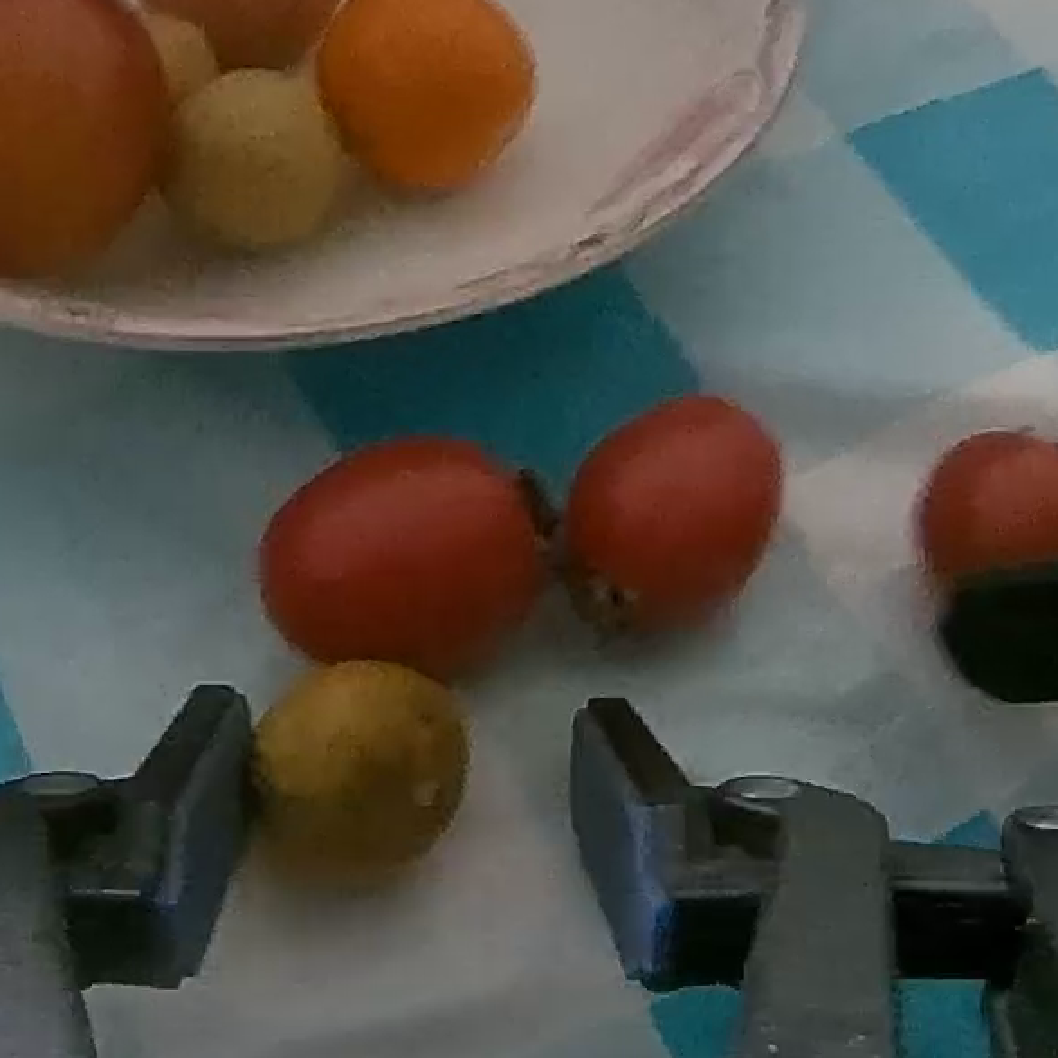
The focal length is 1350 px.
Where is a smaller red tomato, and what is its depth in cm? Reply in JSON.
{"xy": [678, 496], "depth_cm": 16.6}
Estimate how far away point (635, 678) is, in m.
0.175
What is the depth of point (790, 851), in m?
0.097
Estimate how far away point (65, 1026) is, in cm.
6.7
